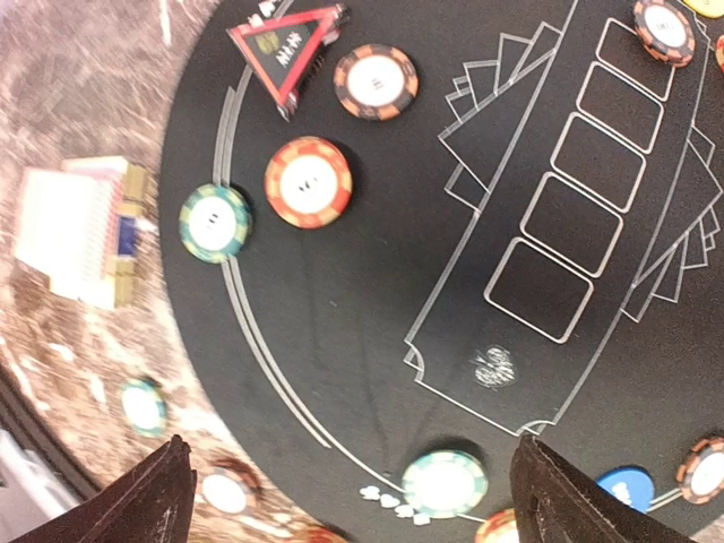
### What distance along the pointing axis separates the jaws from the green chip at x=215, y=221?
12.3 cm ahead.

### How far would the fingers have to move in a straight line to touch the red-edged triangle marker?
I estimate 19.4 cm.

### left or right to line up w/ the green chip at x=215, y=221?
Should be left.

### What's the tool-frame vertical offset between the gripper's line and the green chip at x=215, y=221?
Should be 2.8 cm up.

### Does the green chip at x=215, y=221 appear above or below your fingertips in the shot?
The green chip at x=215, y=221 appears above the fingertips in the shot.

